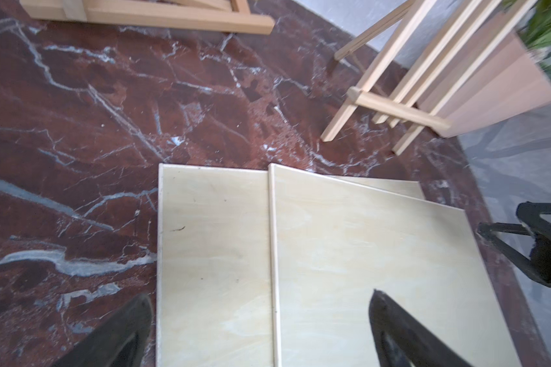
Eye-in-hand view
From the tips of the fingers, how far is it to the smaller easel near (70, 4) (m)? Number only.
0.274

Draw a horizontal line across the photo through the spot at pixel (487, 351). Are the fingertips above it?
yes

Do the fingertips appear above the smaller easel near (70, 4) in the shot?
no

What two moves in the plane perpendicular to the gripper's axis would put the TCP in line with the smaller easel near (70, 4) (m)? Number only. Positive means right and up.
(-0.165, 0.131)

